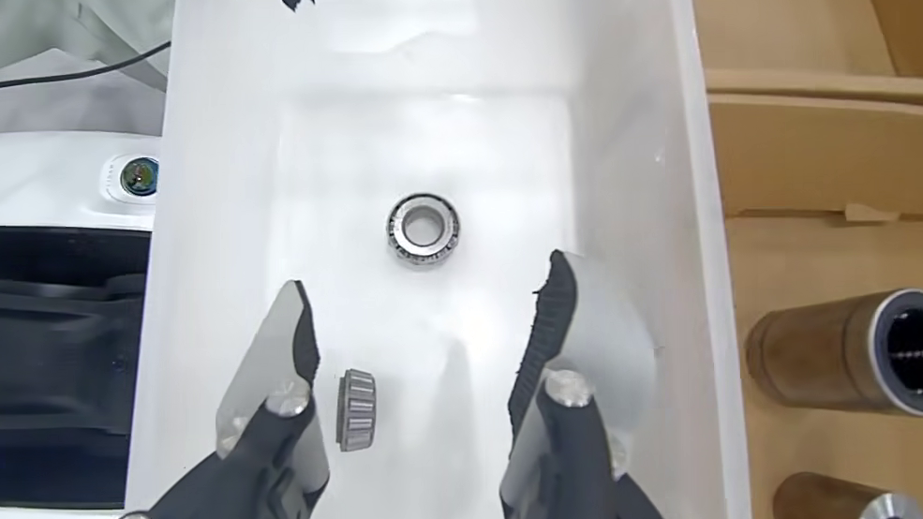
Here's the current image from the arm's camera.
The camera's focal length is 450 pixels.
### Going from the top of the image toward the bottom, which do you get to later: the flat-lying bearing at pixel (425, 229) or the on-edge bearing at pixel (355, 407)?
the on-edge bearing

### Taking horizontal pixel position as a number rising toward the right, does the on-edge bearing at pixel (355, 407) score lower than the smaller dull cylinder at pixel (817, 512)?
yes

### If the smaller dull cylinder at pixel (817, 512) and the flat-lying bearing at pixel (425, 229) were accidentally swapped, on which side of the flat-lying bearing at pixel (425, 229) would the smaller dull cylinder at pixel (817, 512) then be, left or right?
left

